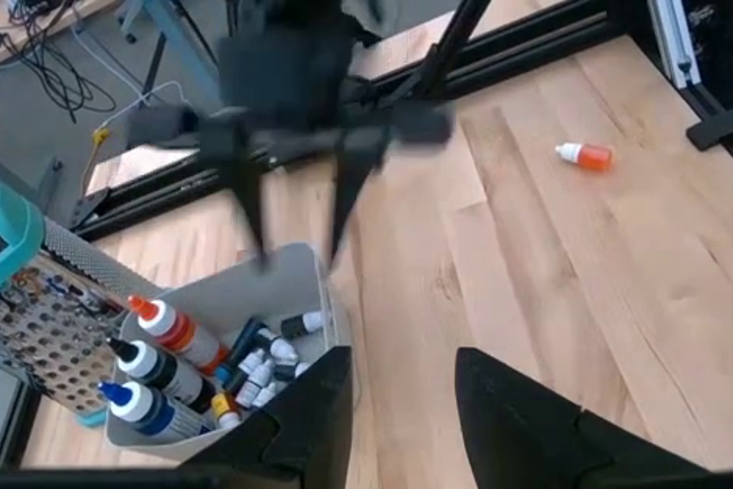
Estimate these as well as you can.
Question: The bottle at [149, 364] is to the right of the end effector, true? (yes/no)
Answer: no

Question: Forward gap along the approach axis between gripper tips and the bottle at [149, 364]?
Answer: The bottle at [149, 364] is 0.259 metres ahead.

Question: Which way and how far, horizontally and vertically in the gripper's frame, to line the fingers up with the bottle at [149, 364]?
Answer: The gripper should go 0.179 metres to the left and 0.141 metres down.

